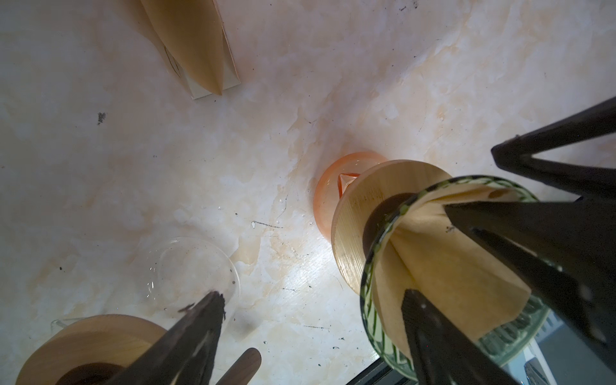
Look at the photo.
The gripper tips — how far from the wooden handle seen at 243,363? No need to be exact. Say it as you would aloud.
one hundred seventy-nine millimetres
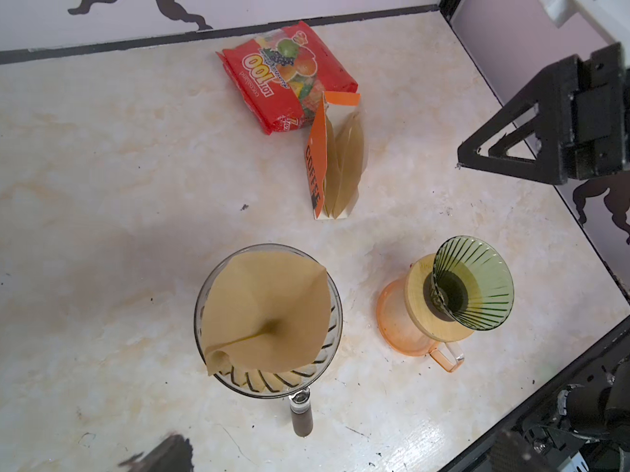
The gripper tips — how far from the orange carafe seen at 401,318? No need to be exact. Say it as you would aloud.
three hundred seven millimetres
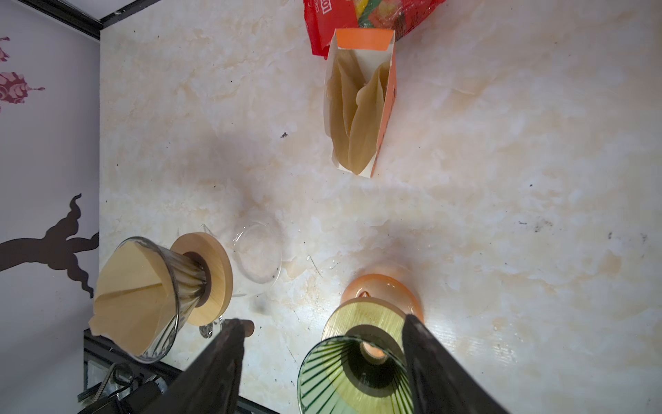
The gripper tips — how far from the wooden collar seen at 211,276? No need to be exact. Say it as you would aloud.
two hundred eight millimetres
